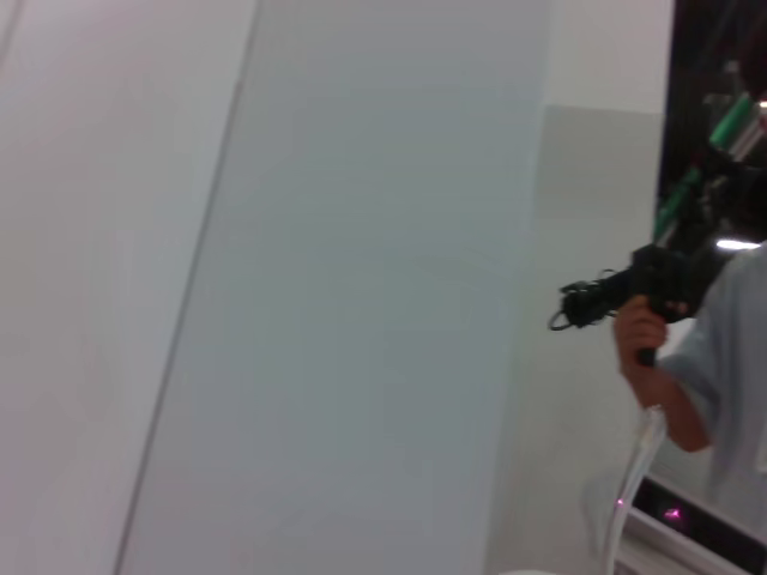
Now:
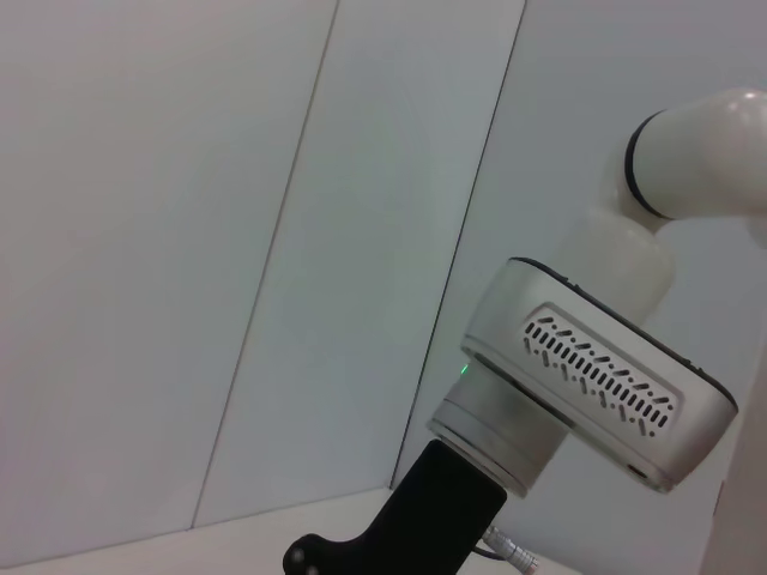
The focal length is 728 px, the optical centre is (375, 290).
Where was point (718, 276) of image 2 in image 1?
[442, 425]
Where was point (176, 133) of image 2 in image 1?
out of view
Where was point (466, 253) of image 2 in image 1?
[169, 419]
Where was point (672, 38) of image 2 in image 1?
[374, 183]
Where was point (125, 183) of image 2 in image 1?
out of view
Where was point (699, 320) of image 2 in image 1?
[429, 476]
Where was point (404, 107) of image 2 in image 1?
[77, 252]
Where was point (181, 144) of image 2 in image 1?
out of view
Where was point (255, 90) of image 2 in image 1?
out of view
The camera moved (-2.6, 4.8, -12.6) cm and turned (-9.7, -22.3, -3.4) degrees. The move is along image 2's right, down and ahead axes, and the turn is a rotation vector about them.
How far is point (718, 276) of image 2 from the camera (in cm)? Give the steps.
Match in image 1: (442, 425)
Lens distortion: small
Without the rotation = (442, 425) rotated by (9.7, 22.3, 3.4) degrees = (745, 320)
Parallax in y = 320 − 276 = 44 px
Pixels from centre = 320 − 290 = 30 px
Depth = (focal length × move down − pixels from centre × move ahead) / parallax = (728 × 4.8 − 30 × (-12.6)) / 44 = (3494.4 − (-378)) / 44 = 3872.4 / 44 = 88.0 cm
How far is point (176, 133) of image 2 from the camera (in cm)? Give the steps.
Match in image 1: out of view, so can't triangulate
Depth ≈ 53.6 cm
